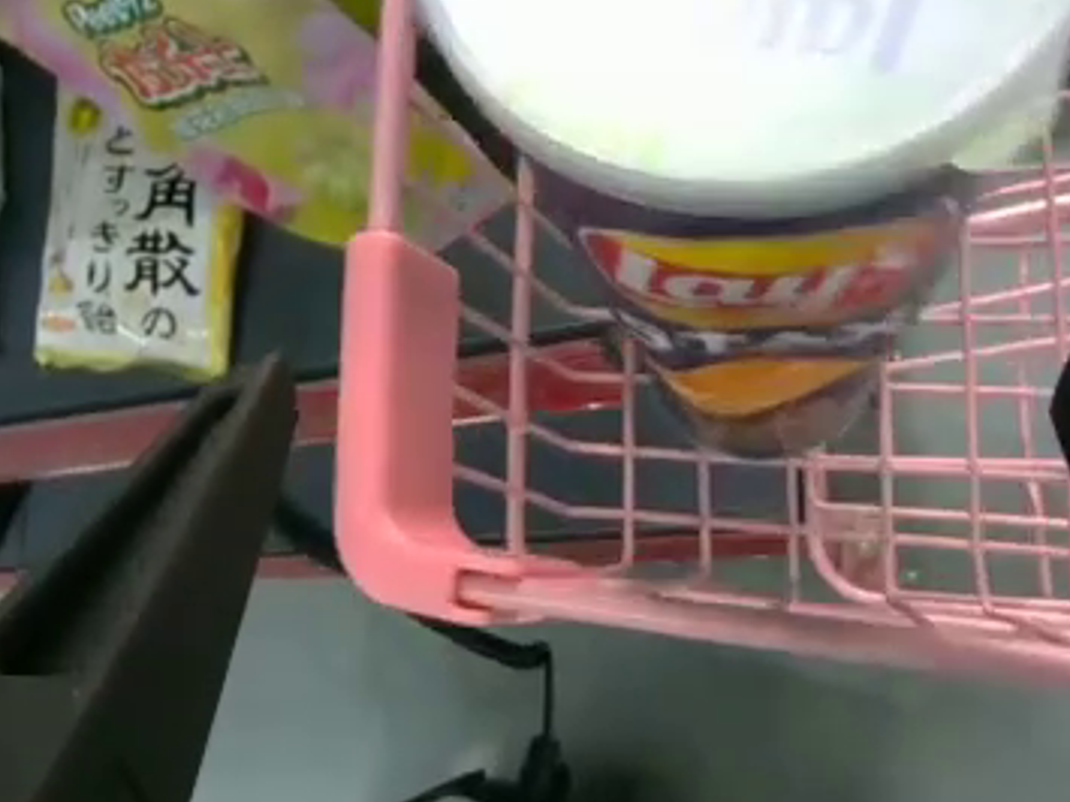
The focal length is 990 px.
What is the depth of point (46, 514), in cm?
109.9
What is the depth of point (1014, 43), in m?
0.087
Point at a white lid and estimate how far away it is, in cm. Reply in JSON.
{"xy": [739, 43], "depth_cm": 9.2}
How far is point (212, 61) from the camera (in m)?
0.357
